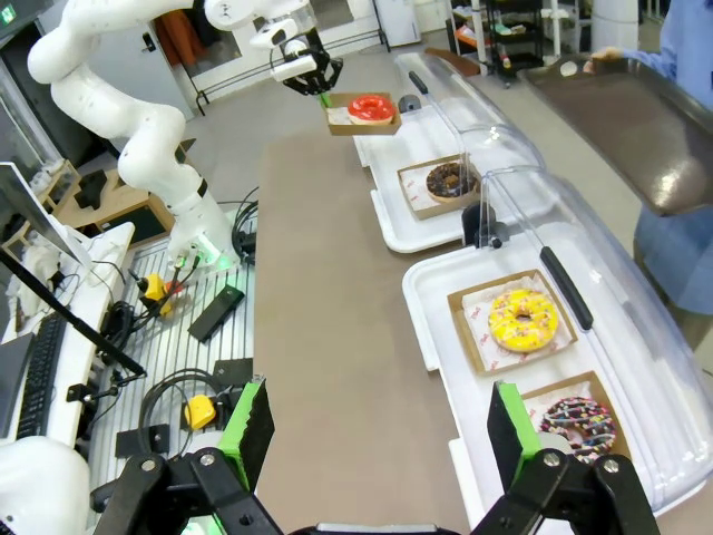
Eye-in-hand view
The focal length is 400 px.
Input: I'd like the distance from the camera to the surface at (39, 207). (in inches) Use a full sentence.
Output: The surface at (39, 207) has a depth from the camera of 30.0 inches.
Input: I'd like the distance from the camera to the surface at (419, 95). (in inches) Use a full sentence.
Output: The surface at (419, 95) has a depth from the camera of 36.4 inches.
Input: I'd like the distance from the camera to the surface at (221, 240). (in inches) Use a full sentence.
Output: The surface at (221, 240) has a depth from the camera of 39.4 inches.
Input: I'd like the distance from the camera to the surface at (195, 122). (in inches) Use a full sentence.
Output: The surface at (195, 122) has a depth from the camera of 146.4 inches.
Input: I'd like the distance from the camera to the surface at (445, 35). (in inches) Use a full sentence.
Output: The surface at (445, 35) has a depth from the camera of 145.2 inches.
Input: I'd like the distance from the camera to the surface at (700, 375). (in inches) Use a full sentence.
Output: The surface at (700, 375) has a depth from the camera of 15.0 inches.
